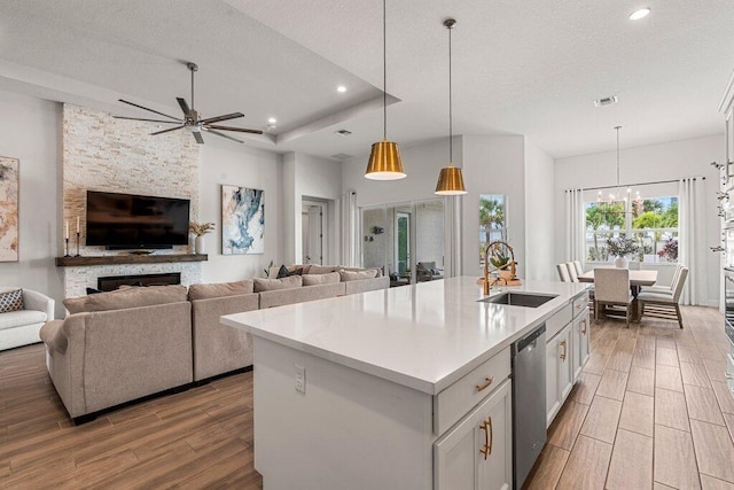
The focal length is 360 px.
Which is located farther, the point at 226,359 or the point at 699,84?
the point at 699,84

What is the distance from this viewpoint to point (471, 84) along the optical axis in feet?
14.1

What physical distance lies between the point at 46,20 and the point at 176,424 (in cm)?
376

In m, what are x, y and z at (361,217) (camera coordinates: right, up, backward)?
(-0.12, 0.64, -8.28)

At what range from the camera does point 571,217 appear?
787cm

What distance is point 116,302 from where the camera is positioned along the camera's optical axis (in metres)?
2.70

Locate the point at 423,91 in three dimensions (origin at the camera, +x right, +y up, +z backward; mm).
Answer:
(722, 1955, -4523)

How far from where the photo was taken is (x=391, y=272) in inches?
304

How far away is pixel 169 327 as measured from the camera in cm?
288

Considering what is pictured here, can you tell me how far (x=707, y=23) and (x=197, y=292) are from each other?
5.01m

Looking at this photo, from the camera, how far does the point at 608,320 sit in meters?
5.50

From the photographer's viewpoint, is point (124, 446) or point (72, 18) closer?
point (124, 446)

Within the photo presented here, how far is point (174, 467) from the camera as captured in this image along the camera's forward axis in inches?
78.6

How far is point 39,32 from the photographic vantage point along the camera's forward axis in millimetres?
3457

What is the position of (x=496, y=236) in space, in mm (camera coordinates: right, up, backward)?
(2359, 147, -6500)

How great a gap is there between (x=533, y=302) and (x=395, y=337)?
1.67 meters

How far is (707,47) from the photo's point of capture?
11.3 ft

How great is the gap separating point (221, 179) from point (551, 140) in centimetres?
629

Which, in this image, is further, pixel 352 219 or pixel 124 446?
pixel 352 219

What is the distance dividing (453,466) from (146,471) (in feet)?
5.79

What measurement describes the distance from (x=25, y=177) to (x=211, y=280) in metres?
2.97

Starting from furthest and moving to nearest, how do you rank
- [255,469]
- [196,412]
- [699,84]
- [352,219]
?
[352,219], [699,84], [196,412], [255,469]

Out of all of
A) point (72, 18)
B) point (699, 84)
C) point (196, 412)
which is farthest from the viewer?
point (699, 84)
